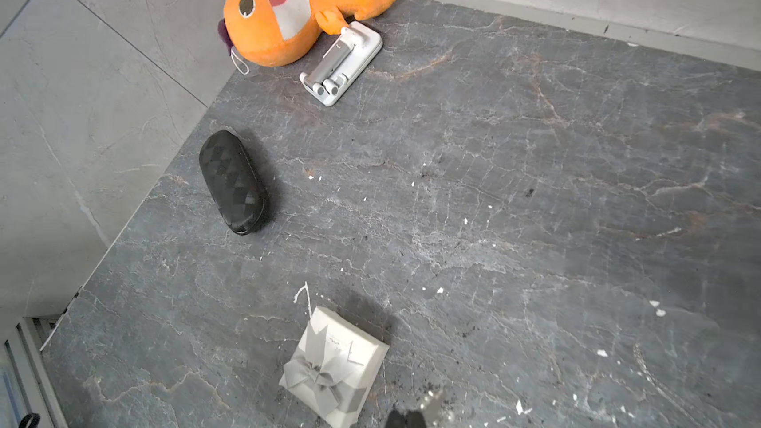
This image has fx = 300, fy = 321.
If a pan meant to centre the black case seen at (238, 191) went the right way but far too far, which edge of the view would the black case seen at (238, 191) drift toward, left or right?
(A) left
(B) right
B
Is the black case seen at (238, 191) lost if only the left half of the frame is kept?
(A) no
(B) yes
A
